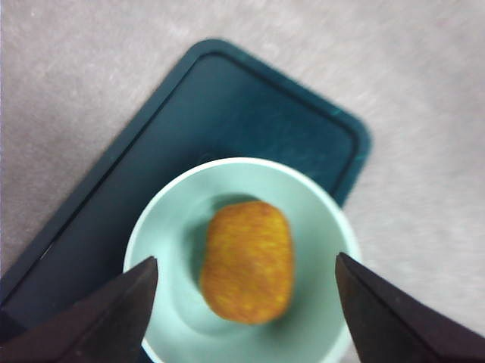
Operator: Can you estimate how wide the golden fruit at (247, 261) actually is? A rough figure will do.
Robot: 5 centimetres
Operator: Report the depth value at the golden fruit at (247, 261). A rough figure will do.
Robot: 19 centimetres
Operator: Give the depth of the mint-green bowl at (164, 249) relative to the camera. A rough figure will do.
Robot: 21 centimetres
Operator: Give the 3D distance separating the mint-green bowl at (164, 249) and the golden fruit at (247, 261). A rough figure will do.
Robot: 6 centimetres
